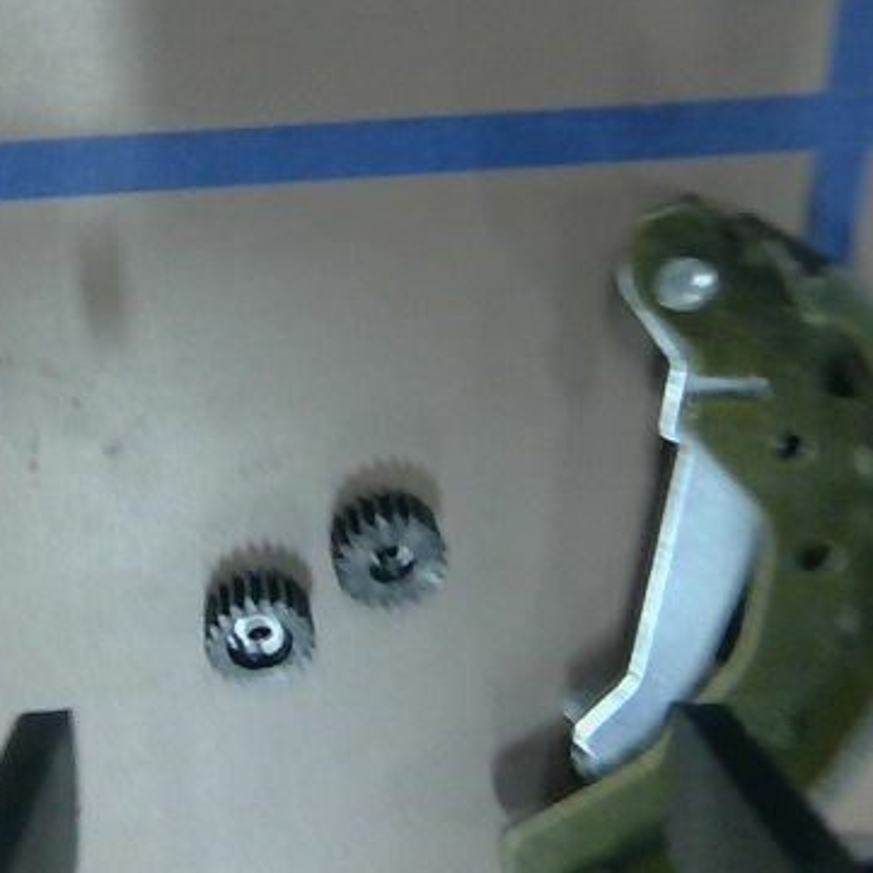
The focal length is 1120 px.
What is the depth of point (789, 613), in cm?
21.4
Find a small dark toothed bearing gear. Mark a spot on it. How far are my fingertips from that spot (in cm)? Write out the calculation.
Where the fingertips would meet: at (366, 744), depth ≈ 16.0 cm
Small dark toothed bearing gear: at (388, 545), depth ≈ 22.2 cm
Forward = object depth - fingertip depth = 22.2 - 16.0 = 6.2 cm
Right of the fingertips ≈ 0.9 cm
Down from the fingertips ≈ -1.7 cm
Distance = √(forward² + right² + down²) = √(6.2² + 0.9² + (-1.7)²) = 6.5 cm
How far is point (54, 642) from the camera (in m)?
0.23
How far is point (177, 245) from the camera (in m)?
0.20
